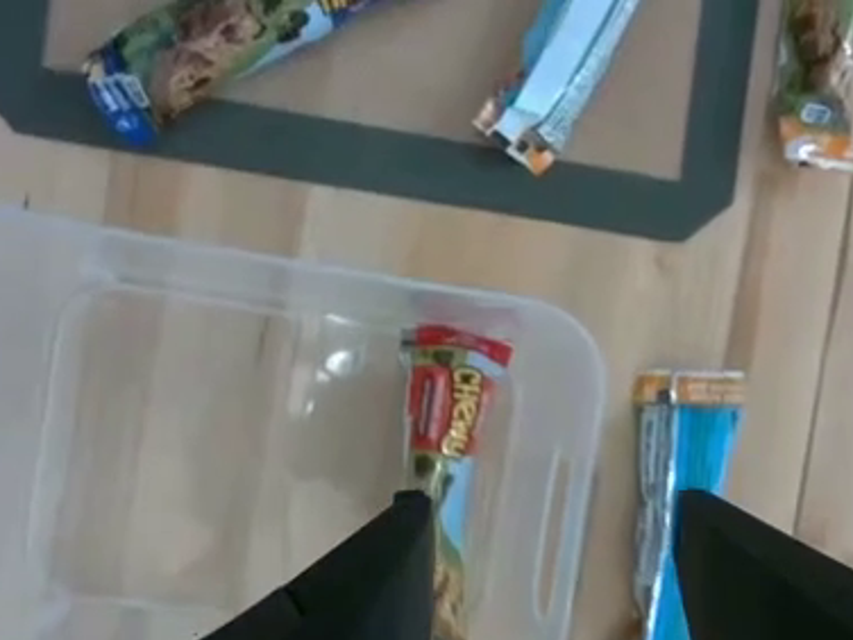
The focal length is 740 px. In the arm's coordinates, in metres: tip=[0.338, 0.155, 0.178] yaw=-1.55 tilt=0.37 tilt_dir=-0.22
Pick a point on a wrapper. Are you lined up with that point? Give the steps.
Wrapper: pixel (457, 361)
Spot straight below the gripper: (484, 451)
Gap right in the image ≈ -0.012 m
Gap up in the image ≈ 0.033 m
Image right, in the arm's axes = (cos(yaw), sin(yaw)) = (cos(-1.55), sin(-1.55)) = (0.021, -1.000)
Image up, in the arm's axes = (-sin(yaw), cos(yaw)) = (1.000, 0.021)
Move = gap right × image right + gap up × image up = -0.012 × (0.021, -1.000) + 0.033 × (1.000, 0.021) = (0.033, 0.013) m
Goal = tip + move = (0.338, 0.155) + (0.033, 0.013) = (0.371, 0.168) m
Length of the move = √(0.033² + 0.013²) = 0.035 m
Lined up (within 0.02 m)? 0.035 ≥ 0.02, so no
